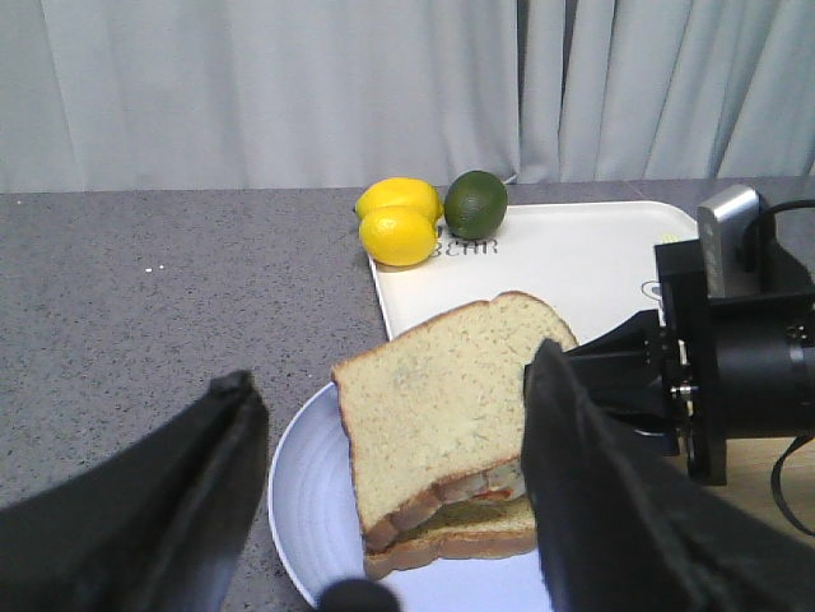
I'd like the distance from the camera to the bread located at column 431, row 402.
35.4 cm
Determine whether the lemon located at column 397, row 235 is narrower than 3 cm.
nope
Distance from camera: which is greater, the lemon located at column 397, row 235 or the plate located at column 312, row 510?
the lemon
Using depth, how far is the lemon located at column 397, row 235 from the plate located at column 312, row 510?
28.1 cm
